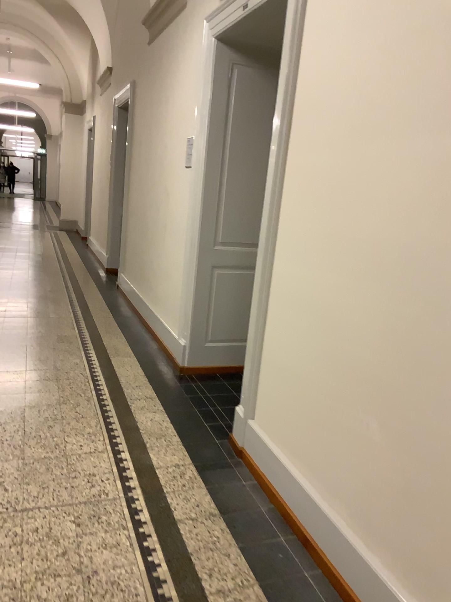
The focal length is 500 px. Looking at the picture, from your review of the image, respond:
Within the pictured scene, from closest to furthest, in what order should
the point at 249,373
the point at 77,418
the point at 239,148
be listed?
the point at 249,373
the point at 77,418
the point at 239,148

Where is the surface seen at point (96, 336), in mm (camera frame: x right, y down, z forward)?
(-1140, 372, 4426)

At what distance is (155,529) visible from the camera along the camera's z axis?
203 centimetres

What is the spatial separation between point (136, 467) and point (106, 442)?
300mm

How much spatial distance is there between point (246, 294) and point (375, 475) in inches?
88.4

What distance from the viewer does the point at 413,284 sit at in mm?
1555

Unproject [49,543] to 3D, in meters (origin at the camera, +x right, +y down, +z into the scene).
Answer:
(-0.66, 0.94, 1.89)

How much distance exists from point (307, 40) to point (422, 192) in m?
1.07

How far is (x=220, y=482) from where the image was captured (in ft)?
7.91

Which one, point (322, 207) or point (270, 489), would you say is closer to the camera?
point (322, 207)

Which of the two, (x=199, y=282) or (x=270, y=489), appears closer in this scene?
(x=270, y=489)

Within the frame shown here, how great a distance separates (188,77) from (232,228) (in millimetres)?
1351

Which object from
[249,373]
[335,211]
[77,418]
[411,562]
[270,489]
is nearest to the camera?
[411,562]

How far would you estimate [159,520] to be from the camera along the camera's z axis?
2.08 m

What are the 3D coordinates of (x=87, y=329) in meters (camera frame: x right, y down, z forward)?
(-1.28, 0.32, 4.62)

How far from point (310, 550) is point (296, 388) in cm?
65

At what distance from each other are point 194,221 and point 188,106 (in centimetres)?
114

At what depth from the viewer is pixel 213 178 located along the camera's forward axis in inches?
137

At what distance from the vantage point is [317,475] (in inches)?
81.1

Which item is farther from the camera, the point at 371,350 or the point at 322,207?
the point at 322,207

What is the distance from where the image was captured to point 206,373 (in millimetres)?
3770

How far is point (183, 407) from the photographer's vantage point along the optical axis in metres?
3.18

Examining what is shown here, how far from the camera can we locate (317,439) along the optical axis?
2.07m
